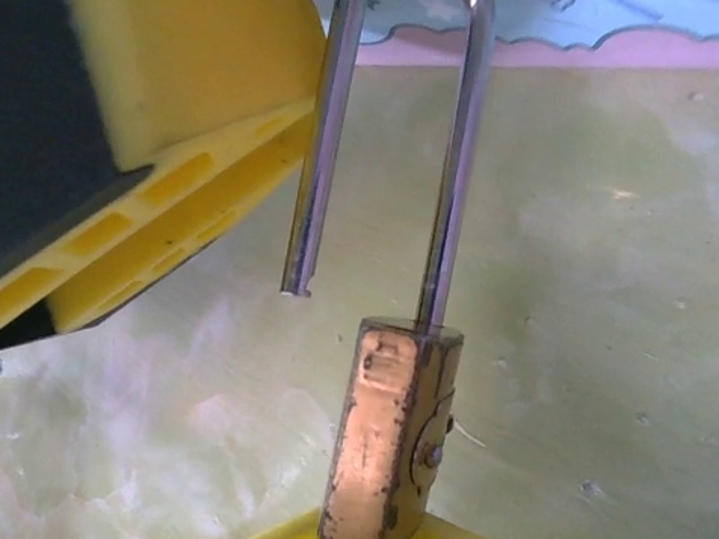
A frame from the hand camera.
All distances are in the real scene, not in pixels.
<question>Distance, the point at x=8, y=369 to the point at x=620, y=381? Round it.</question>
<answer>~8 inches.</answer>
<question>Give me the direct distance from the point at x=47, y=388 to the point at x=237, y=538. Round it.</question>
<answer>~4 inches.</answer>
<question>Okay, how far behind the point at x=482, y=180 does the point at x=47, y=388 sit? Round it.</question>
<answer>~3 inches.</answer>
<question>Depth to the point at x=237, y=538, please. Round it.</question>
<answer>~5 inches.</answer>
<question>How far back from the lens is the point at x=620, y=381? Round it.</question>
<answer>~4 inches.</answer>
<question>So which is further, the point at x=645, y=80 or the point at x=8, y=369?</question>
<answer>The point at x=8, y=369.</answer>
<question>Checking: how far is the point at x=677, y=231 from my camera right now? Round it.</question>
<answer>~4 inches.</answer>
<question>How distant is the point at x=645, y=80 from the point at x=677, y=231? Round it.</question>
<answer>~1 inch.</answer>
